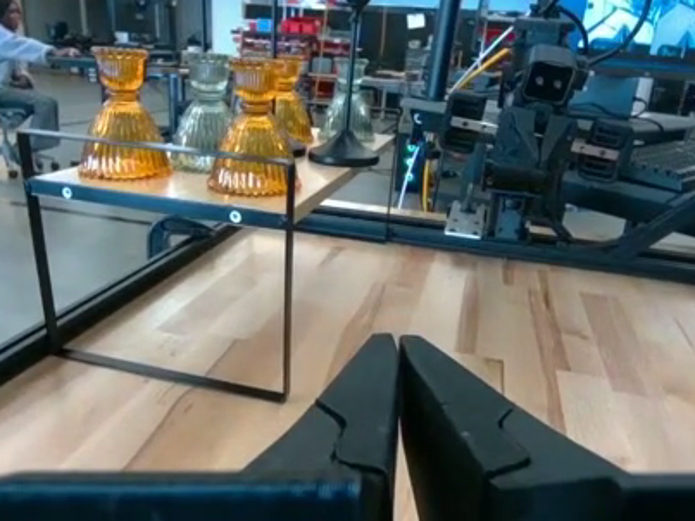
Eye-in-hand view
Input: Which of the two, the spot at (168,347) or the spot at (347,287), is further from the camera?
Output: The spot at (347,287)
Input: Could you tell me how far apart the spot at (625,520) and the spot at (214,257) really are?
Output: 53.6cm
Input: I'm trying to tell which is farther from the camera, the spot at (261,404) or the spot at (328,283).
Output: The spot at (328,283)
